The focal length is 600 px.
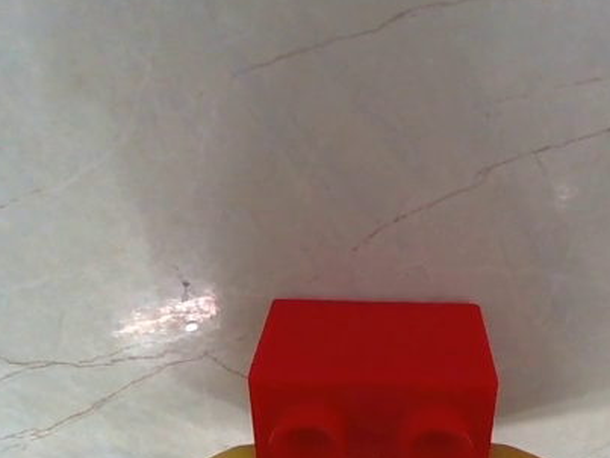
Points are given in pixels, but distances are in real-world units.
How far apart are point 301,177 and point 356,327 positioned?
0.074 ft

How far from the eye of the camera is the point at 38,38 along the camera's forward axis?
0.265ft

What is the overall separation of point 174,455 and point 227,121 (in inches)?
2.50

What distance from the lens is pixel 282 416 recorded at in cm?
7.5

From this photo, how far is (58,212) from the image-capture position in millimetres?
91

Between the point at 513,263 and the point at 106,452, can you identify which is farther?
the point at 106,452

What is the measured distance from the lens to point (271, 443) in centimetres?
7.5

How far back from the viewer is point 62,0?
0.257 ft

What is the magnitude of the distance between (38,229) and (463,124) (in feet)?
0.209

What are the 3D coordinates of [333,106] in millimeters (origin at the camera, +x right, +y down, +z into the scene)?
(4, -16, 80)

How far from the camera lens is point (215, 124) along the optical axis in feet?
0.271

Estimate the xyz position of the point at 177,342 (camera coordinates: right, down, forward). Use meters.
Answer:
(-0.021, 0.019, 0.099)

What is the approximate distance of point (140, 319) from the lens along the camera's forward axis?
0.319ft

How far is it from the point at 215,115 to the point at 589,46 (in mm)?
49

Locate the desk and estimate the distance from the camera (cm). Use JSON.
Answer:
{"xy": [494, 77], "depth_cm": 7.6}

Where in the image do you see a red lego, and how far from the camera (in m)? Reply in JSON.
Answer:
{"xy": [373, 395], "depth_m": 0.073}

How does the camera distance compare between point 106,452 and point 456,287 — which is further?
point 106,452

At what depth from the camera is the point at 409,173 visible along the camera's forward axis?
8.2 centimetres
